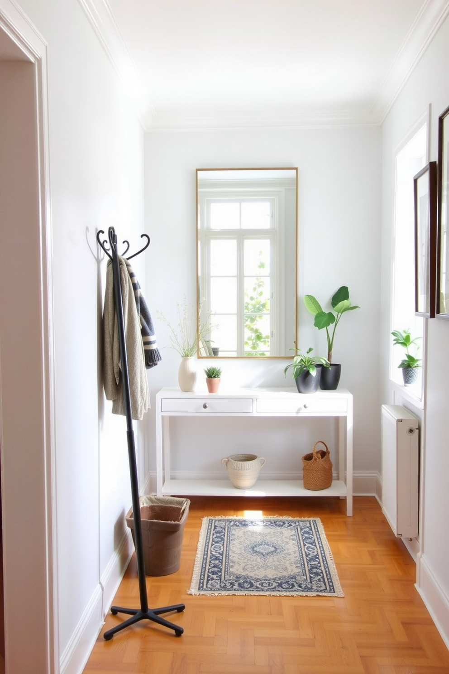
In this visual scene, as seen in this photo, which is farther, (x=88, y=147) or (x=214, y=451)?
(x=214, y=451)

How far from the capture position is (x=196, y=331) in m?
3.84

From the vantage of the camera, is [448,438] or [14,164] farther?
[448,438]

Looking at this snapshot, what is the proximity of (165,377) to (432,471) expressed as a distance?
6.52 ft

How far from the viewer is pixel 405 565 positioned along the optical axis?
9.21 feet

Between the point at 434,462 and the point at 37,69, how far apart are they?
84.9 inches

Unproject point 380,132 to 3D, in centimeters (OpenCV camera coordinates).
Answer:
(106, -138, 371)

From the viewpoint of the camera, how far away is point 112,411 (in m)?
2.50

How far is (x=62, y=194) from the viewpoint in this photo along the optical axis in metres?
1.92

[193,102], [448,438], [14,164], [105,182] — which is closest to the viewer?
[14,164]

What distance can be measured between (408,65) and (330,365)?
1.79m

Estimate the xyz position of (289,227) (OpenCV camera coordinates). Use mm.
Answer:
(444, -747, 3750)

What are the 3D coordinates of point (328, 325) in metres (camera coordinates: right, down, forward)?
(0.70, -0.08, 3.70)

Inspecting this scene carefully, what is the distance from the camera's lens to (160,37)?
2619mm

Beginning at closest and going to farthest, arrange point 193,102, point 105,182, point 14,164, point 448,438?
point 14,164 < point 448,438 < point 105,182 < point 193,102

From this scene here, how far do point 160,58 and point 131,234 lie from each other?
0.97 metres

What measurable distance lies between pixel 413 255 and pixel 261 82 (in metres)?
1.34

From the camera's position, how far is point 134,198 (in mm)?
3398

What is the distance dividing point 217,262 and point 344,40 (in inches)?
62.0

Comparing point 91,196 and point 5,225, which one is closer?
point 5,225

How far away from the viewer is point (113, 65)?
2746 millimetres

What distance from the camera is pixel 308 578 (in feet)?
8.80

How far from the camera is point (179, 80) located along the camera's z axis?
3.14 meters
